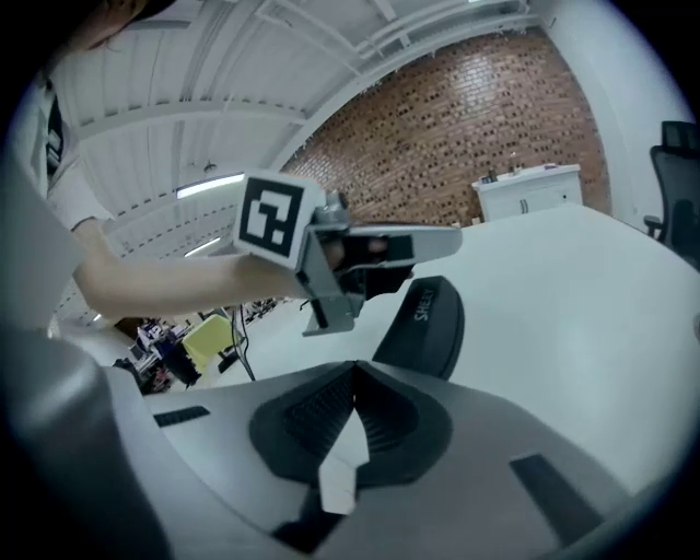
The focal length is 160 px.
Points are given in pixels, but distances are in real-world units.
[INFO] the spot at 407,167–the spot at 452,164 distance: 0.50 m.
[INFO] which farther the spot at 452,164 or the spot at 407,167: The spot at 407,167.
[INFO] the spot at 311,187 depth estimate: 0.10 m.
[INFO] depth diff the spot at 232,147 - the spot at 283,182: 1.61 m.
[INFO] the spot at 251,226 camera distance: 0.11 m.
